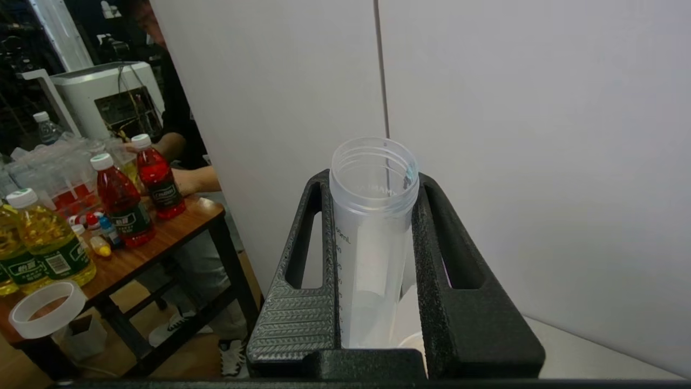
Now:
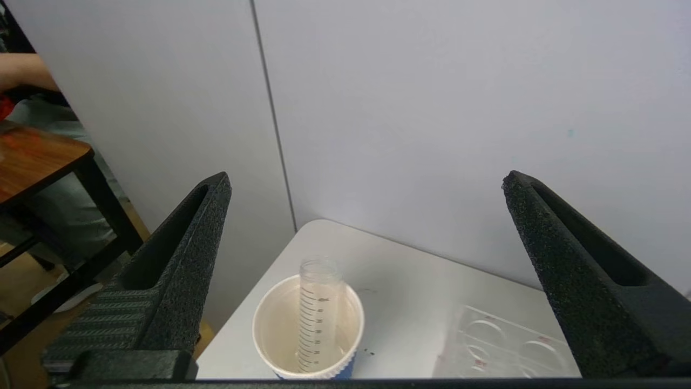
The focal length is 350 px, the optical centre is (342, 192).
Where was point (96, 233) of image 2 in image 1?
[213, 280]
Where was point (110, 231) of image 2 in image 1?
[225, 278]
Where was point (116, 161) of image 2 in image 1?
[243, 220]
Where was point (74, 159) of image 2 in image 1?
[212, 217]
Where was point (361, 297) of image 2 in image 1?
hidden
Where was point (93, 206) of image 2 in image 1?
[216, 257]
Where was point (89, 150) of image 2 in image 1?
[223, 210]
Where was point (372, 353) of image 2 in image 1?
out of view
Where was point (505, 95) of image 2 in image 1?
[627, 179]
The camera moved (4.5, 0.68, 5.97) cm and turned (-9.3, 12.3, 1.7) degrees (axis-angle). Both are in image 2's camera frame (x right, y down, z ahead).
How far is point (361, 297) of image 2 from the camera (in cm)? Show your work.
In image 1: hidden, so can't triangulate
Depth by eye: about 37.7 cm
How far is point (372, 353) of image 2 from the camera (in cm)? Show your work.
In image 1: out of view, so can't triangulate
Depth by eye: about 33.2 cm
